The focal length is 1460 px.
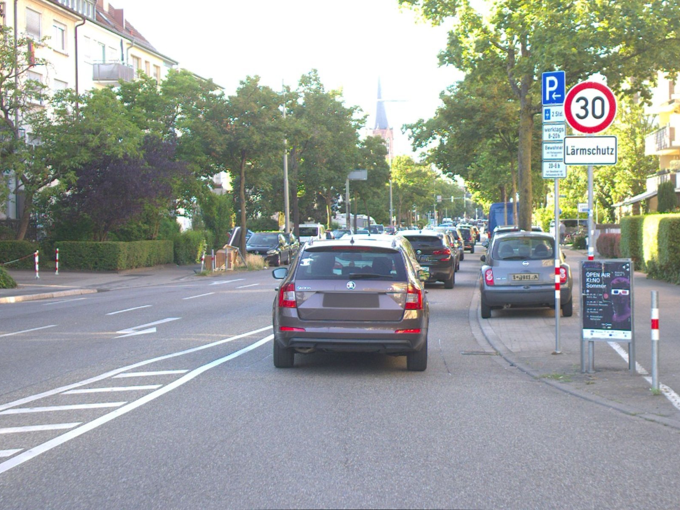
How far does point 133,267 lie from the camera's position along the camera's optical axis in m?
53.3

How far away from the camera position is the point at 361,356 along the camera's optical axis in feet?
50.4

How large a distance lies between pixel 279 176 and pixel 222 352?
5528cm

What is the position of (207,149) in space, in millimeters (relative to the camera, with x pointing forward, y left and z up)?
(58187, 5305, 4192)

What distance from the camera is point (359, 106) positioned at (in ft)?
260

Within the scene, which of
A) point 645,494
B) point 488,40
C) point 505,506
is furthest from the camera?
point 488,40

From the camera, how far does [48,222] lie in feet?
194

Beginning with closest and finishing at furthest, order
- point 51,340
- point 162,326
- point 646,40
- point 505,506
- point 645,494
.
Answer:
point 505,506 → point 645,494 → point 51,340 → point 162,326 → point 646,40

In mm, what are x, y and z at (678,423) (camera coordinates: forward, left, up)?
(12497, -2906, -1436)

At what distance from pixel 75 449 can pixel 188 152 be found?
49.6 meters

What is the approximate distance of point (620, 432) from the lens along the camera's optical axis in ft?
39.0

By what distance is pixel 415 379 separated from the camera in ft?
51.7

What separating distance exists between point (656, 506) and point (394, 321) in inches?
270

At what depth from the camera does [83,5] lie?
76027mm

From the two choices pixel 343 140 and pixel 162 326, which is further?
pixel 343 140

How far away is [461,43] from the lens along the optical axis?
3284 centimetres

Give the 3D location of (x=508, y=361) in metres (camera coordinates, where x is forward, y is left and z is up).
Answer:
(18.33, -2.12, -1.34)

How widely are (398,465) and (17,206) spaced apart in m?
44.4

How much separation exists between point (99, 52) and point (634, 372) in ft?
201

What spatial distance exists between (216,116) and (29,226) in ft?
31.7

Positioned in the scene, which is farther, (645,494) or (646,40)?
(646,40)

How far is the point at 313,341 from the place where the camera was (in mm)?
15188

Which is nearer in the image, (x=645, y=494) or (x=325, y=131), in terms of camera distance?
(x=645, y=494)
